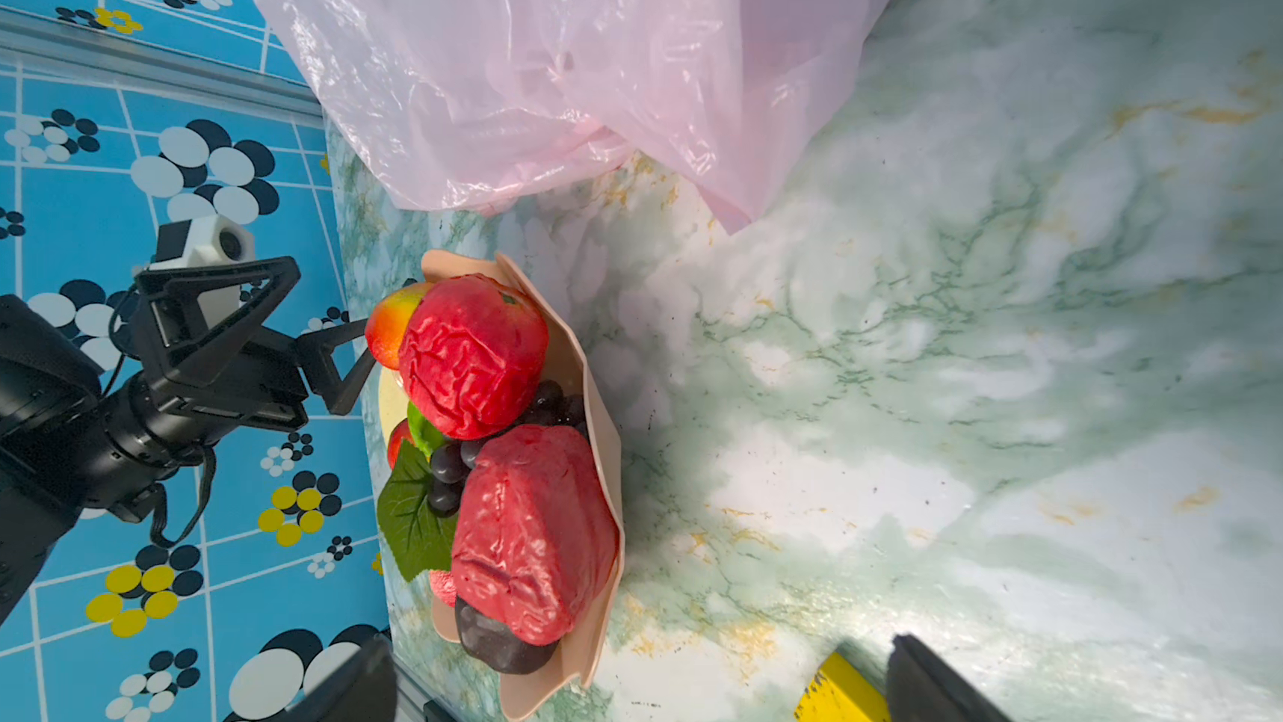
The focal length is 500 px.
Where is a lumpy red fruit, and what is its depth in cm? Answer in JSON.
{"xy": [536, 536], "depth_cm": 18.1}
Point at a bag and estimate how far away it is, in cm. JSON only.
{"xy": [496, 66], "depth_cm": 17.8}
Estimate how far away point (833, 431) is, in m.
0.20
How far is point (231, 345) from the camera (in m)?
0.28
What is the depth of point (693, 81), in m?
0.13
